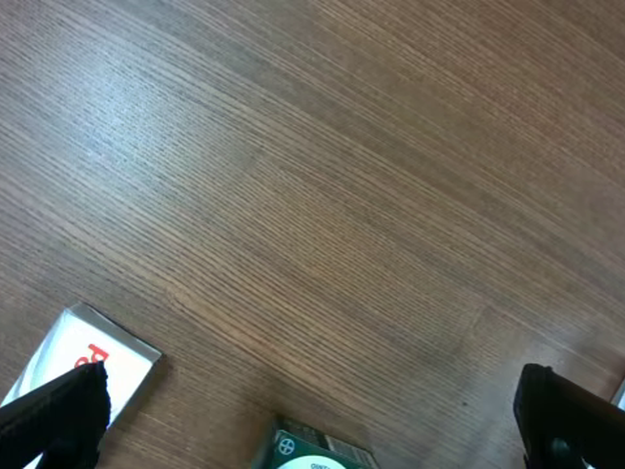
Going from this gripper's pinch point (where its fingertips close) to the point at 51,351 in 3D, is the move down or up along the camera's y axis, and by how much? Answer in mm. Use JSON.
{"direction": "down", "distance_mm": 21}

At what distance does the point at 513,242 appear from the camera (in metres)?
0.260

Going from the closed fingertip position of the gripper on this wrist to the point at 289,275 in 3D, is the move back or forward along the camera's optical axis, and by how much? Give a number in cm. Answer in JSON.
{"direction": "forward", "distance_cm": 14.6}

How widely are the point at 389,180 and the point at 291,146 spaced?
0.201 ft

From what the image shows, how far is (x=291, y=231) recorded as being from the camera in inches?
9.51

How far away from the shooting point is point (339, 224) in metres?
0.245

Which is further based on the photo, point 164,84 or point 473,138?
point 473,138

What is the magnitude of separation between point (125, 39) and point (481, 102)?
0.210 meters

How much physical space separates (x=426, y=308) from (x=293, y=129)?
0.429 ft

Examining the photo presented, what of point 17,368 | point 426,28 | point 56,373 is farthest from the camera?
point 426,28

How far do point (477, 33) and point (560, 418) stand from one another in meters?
0.248

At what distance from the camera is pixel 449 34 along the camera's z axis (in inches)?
10.12

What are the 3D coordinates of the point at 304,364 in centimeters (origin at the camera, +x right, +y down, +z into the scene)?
(-0.5, 7.4, 24.1)

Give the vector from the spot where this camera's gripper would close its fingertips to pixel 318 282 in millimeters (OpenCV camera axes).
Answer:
(4, -7, 148)

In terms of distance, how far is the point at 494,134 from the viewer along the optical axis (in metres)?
0.260

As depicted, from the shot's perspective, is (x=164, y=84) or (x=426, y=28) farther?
(x=426, y=28)

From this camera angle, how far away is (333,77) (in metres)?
0.247

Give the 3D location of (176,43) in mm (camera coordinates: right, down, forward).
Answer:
(-76, -106, 235)

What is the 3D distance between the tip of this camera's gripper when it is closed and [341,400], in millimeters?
162

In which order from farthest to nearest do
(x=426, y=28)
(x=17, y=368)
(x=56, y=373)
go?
1. (x=426, y=28)
2. (x=17, y=368)
3. (x=56, y=373)

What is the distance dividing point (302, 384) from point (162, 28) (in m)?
0.215

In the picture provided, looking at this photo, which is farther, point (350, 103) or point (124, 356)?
point (350, 103)

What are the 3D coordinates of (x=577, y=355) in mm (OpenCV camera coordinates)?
(168, 76, 265)

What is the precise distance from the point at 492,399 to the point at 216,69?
0.255 m

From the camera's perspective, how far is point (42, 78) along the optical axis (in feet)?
0.739

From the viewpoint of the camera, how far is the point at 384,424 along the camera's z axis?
0.247 m

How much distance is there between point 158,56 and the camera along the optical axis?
9.19 inches
